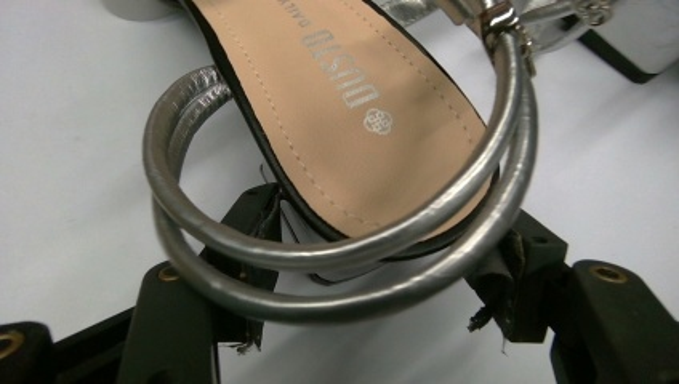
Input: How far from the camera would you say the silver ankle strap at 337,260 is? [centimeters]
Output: 5.6cm.
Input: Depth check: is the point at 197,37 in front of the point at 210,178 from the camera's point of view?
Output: Nope.
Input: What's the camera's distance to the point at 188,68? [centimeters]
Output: 14.9cm.
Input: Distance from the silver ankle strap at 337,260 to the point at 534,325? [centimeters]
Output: 4.8cm.
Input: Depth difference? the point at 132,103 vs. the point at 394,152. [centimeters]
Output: 6.3cm.
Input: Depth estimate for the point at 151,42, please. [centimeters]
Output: 15.4cm.
